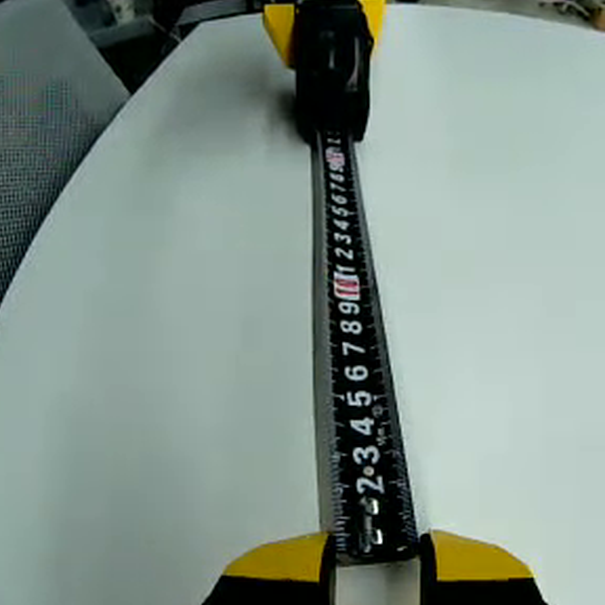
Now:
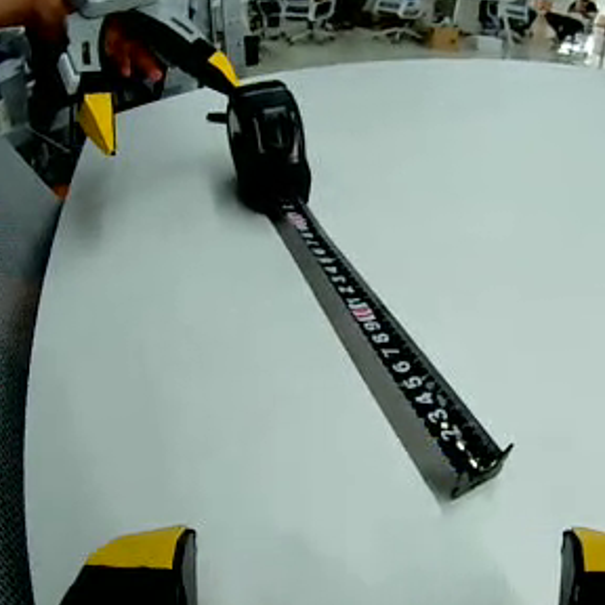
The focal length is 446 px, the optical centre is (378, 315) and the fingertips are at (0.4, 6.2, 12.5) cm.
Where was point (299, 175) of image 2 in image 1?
[355, 107]
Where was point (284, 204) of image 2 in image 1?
[330, 137]
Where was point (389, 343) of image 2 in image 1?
[358, 333]
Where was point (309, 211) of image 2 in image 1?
[354, 151]
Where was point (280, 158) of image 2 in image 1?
[335, 84]
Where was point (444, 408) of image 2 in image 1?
[374, 419]
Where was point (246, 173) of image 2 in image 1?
[302, 96]
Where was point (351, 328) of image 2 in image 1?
[325, 299]
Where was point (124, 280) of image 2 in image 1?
[140, 190]
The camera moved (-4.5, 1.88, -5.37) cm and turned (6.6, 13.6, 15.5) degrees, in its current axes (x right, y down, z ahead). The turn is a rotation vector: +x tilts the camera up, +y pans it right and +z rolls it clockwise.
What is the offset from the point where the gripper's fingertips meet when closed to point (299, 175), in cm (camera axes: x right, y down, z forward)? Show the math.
In image 1: (355, 107)
Lens distortion: significant, but it mostly cancels in the depth
With the camera's turn undone = (355, 107) rotated by (-6.6, -13.6, -15.5) degrees = (201, 185)
Shift in x = 201 − 299 = -98 px
Pixels from centre = 201 − 378 = -177 px
Depth = (focal length × move right − pixels from centre × move ahead) ÷ shift = (446 × (-4.5) − (-177) × (-5.37)) ÷ (-98) = (-2007 − 950.49) ÷ (-98) = -2957.49 ÷ (-98) = 30.2 cm
Right of the camera ≈ -5.6 cm
Down from the camera ≈ -10.0 cm
From the fingertips = (right, down, depth) − fingertips = (-5.6, -10.0, 30.2) − (0.4, 6.2, 12.5) = (-6.0, -16.2, 17.7) cm
Would the fingertips close on that exact spot? no
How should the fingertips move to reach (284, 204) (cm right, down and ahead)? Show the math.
In image 1: (330, 137)
Lens distortion: small
With the camera's turn undone = (330, 137) rotated by (-6.6, -13.6, -15.5) degrees = (182, 218)
Shift in x = 182 − 284 = -102 px
Pixels from centre = 182 − 378 = -196 px
Depth = (focal length × move right − pixels from centre × move ahead) ÷ shift = (446 × (-4.5) − (-196) × (-5.37)) ÷ (-102) = (-2007 − 1052.52) ÷ (-102) = -3059.52 ÷ (-102) = 30.0 cm
Right of the camera ≈ -6.5 cm
Down from the camera ≈ -7.7 cm
From the fingertips = (right, down, depth) − fingertips = (-6.5, -7.7, 30.0) − (0.4, 6.2, 12.5) = (-6.9, -13.9, 17.5) cm
Would the fingertips close on that exact spot? no
